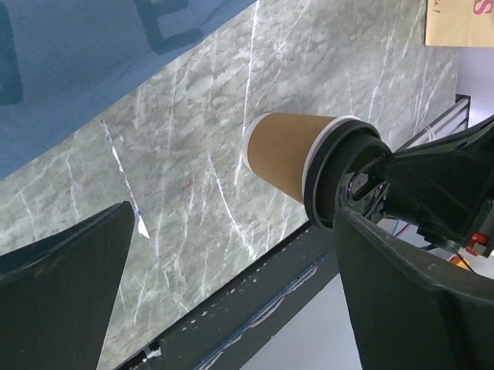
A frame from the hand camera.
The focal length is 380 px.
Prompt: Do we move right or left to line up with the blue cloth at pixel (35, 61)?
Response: Left

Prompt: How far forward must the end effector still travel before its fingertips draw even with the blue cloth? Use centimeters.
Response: About 10.7 centimeters

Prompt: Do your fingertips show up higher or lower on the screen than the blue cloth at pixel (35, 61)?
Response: Lower

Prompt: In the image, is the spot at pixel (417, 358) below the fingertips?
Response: Yes

